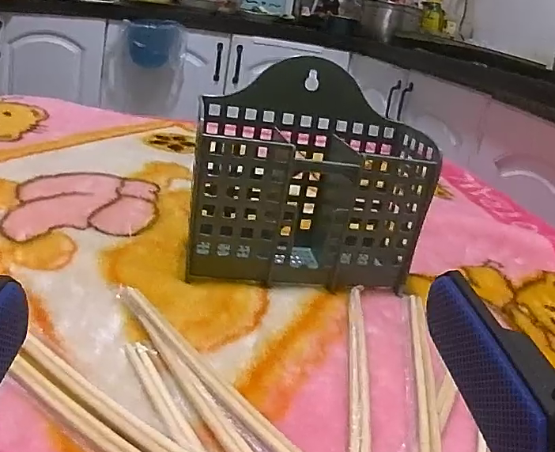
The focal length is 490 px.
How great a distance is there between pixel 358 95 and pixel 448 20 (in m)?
1.60

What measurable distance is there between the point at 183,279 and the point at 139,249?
0.05 metres

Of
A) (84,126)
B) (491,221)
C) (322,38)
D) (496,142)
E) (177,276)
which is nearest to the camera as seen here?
(177,276)

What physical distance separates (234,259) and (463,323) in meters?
0.25

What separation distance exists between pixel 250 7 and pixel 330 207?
1.80 m

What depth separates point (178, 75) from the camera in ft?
4.90

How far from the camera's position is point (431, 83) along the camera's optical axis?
106.2 centimetres

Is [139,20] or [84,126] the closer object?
[84,126]

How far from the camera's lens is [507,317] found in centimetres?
36.0

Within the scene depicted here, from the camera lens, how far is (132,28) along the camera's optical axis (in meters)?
1.34

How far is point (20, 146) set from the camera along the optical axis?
1.719ft

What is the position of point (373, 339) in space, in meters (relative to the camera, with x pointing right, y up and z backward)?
(0.064, -0.076, -0.314)

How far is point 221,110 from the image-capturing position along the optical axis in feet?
1.20

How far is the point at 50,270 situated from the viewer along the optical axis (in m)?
0.31

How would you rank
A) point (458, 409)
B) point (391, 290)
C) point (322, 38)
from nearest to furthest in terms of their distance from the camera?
point (458, 409), point (391, 290), point (322, 38)

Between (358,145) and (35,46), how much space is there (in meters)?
1.38

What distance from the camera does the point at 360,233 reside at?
0.35 meters

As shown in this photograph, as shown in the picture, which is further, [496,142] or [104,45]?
[104,45]

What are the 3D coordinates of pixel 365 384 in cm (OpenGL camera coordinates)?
(5.1, -9.0, -26.4)

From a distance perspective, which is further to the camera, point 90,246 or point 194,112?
point 194,112

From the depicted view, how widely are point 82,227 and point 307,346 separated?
0.679 feet

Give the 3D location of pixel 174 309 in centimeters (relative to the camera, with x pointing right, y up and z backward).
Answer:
(-6.4, -5.4, -30.5)

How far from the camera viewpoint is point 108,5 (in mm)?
1361
